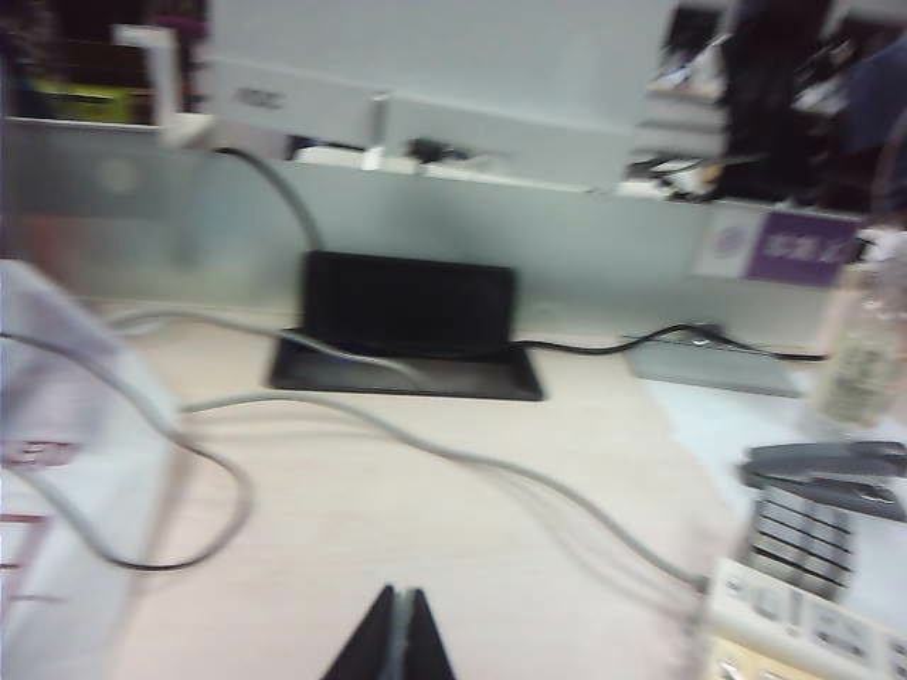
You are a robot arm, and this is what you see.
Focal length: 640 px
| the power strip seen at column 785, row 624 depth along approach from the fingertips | 18.3 cm |
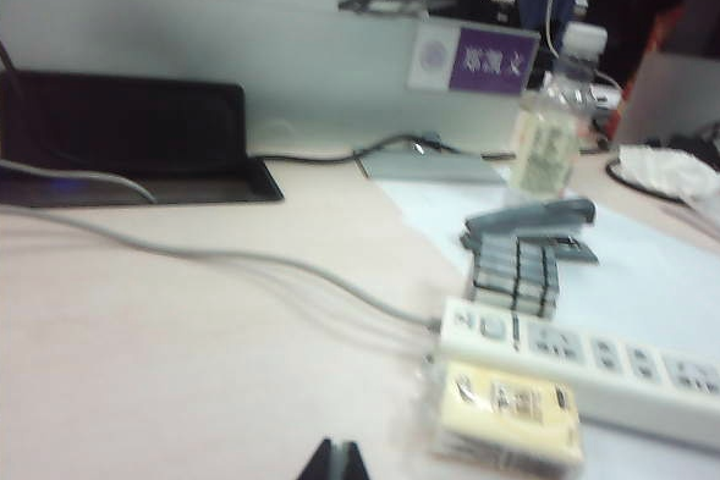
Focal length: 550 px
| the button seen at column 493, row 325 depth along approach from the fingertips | 22.0 cm |
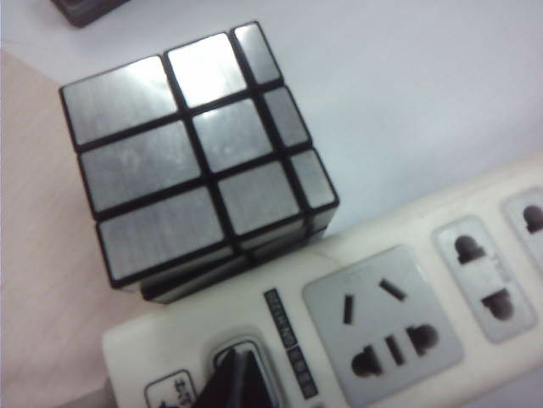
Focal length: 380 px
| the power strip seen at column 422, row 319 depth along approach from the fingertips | 1.3 cm |
